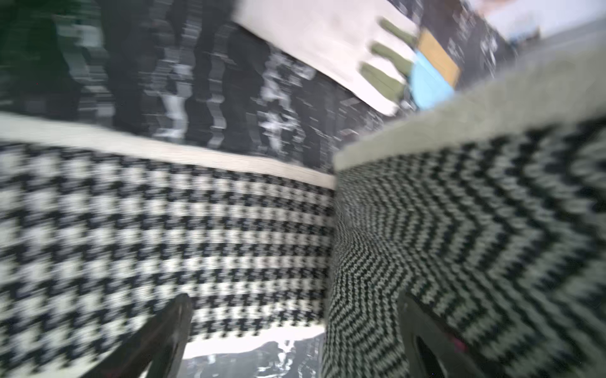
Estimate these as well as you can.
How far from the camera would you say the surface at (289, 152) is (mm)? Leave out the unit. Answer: 253
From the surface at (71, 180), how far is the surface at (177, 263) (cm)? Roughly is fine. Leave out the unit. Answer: 11
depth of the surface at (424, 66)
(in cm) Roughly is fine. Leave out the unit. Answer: 34
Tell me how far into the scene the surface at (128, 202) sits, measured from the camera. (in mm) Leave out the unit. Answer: 186
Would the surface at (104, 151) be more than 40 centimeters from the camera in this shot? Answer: no
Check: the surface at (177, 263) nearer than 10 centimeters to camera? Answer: no
